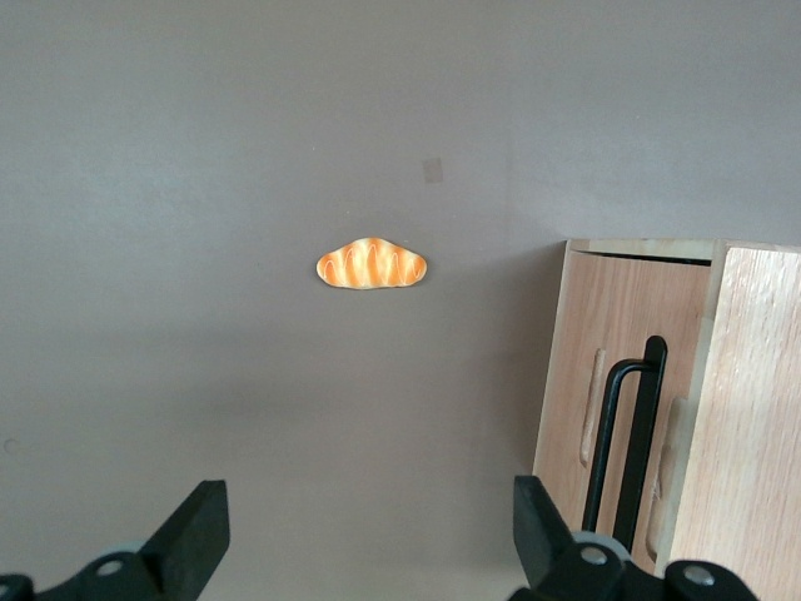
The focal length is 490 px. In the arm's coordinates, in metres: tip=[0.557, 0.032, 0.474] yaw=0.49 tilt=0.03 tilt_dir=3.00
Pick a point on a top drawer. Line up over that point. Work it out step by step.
Top drawer: pixel (682, 363)
Going straight down, the gripper lands at: (401, 294)
Offset right in the image ≈ 0.203 m
Offset up in the image ≈ -0.014 m
Image right, in the arm's axes = (cos(yaw), sin(yaw)) = (cos(0.49), sin(0.49)) = (0.882, 0.471)
Image up, in the arm's axes = (-sin(yaw), cos(yaw)) = (-0.471, 0.882)
Move = offset right × image right + offset up × image up = 0.203 × (0.882, 0.471) + (-0.014) × (-0.471, 0.882) = (0.186, 0.083) m
New position = tip + move = (0.557, 0.032) + (0.186, 0.083) = (0.743, 0.115) m
Length of the move = √(0.186² + 0.083²) = 0.204 m
Lined up before the move (within 0.02 m)? 0.204 ≥ 0.02, so no
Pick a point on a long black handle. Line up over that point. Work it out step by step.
Long black handle: pixel (635, 440)
Going straight down, the gripper lands at: (401, 294)
Offset right in the image ≈ 0.193 m
Offset up in the image ≈ -0.088 m
Image right, in the arm's axes = (cos(yaw), sin(yaw)) = (cos(0.49), sin(0.49)) = (0.882, 0.471)
Image up, in the arm's axes = (-sin(yaw), cos(yaw)) = (-0.471, 0.882)
Move = offset right × image right + offset up × image up = 0.193 × (0.882, 0.471) + (-0.088) × (-0.471, 0.882) = (0.212, 0.013) m
New position = tip + move = (0.557, 0.032) + (0.212, 0.013) = (0.769, 0.045) m
Length of the move = √(0.212² + 0.013²) = 0.212 m
Lined up before the move (within 0.02 m)? 0.212 ≥ 0.02, so no
